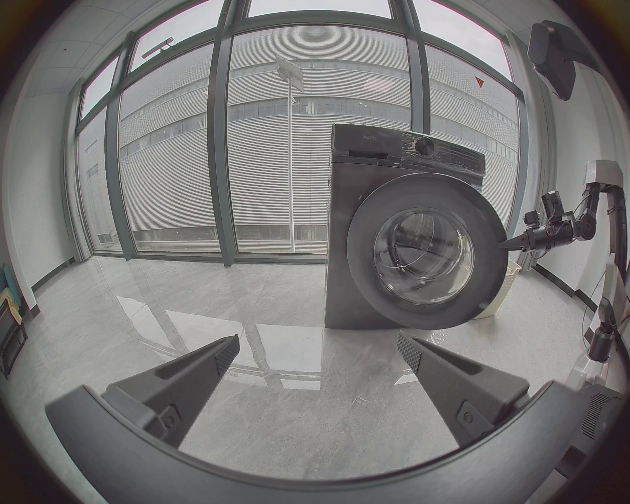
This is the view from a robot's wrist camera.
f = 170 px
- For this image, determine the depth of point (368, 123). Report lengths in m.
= 1.009
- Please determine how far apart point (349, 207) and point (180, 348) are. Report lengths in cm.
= 95.0
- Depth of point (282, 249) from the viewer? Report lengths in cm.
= 144.7
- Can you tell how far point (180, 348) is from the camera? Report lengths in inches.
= 23.7
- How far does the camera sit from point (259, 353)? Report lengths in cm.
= 64.4
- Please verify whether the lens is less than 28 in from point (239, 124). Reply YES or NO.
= NO
